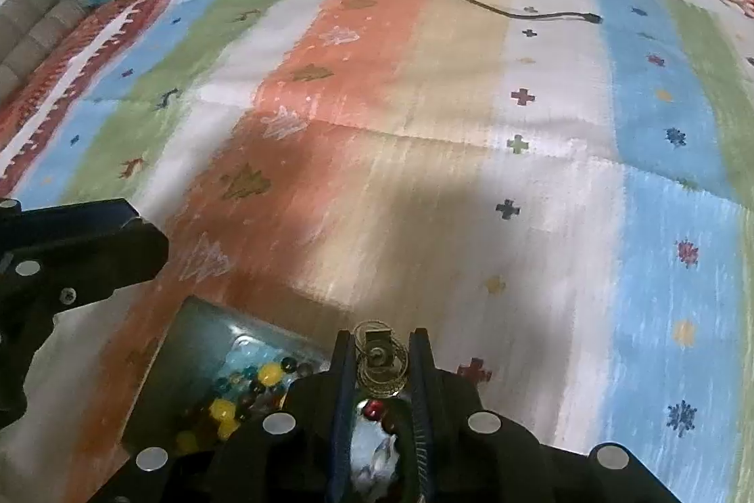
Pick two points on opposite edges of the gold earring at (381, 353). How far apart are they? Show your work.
Actual size ≈ 2.3 cm
Opposite edges: (379, 321), (384, 398)
Size in the image = √((384 - 379)² + (398 - 321)²) = 77 px
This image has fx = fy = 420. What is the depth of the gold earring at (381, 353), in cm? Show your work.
Distance from the camera = focal length · actual size / size in the image = 420 · 2.3 / 77 = 12.5 cm
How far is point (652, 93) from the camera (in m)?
0.318
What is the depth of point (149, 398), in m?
0.173
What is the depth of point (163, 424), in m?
0.183
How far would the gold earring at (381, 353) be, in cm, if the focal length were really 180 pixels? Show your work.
Distance from the camera = focal length · actual size / size in the image = 180 · 2.3 / 77 = 5.4 cm
